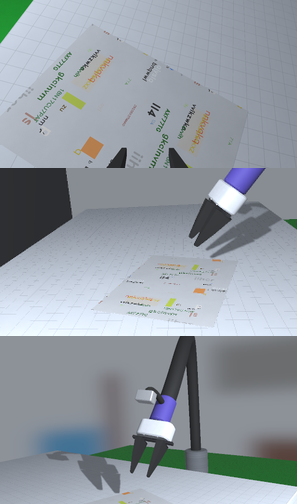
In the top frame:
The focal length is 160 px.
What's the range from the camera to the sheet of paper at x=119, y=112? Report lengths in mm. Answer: 227 mm
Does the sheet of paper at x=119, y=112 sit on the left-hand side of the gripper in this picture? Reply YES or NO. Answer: YES
